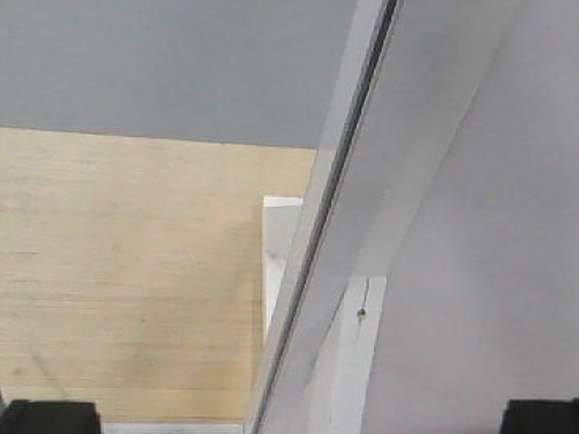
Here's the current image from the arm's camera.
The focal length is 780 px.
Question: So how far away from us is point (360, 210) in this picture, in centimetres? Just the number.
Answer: 51.6

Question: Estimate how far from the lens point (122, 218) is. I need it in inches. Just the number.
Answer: 50.6

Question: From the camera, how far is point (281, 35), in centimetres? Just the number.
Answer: 137.7

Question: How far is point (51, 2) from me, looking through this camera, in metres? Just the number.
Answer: 1.310

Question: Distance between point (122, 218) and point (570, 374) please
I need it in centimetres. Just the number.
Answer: 76.1

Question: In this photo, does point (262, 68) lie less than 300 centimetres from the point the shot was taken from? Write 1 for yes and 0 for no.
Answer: 1

